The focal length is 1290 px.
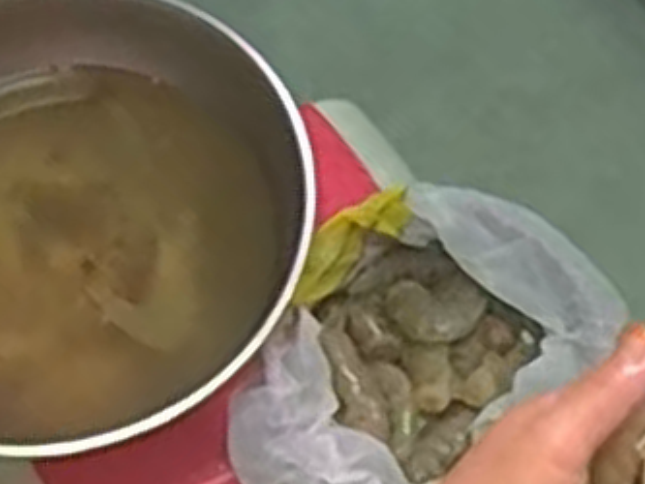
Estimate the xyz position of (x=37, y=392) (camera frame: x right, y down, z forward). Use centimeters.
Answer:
(-14.6, 7.7, 65.7)

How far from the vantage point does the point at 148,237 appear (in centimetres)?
68.8

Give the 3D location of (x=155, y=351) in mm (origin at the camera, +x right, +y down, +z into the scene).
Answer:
(-87, 57, 669)

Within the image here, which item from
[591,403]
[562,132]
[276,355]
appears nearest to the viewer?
[591,403]

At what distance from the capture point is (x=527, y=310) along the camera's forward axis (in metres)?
0.657

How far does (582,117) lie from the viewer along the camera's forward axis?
3.728ft

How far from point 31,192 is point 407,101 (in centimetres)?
48.7

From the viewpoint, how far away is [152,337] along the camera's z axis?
66.9 centimetres

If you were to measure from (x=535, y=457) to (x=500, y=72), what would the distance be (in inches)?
30.12

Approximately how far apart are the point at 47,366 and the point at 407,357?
186 millimetres

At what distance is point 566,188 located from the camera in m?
1.103

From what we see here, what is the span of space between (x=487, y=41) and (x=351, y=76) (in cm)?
13.5

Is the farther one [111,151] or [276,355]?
[111,151]

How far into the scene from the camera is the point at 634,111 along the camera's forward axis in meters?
1.141

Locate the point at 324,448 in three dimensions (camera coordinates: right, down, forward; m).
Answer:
(0.001, 0.096, 0.606)

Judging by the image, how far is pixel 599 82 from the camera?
1.152 meters

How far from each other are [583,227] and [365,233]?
18.50 inches

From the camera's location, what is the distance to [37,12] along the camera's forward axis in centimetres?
68.5

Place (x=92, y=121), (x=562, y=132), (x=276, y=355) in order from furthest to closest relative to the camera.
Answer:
(x=562, y=132), (x=92, y=121), (x=276, y=355)

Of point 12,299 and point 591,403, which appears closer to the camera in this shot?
point 591,403

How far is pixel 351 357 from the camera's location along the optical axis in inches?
26.08

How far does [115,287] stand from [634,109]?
2.053 feet
